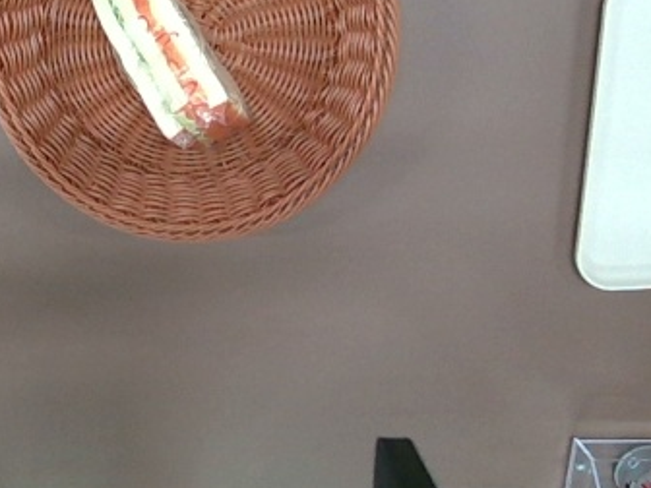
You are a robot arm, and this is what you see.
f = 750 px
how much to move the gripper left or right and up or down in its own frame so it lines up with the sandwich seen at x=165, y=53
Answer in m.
0.017 left, 0.097 up

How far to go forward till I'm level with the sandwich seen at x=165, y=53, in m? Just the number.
0.342

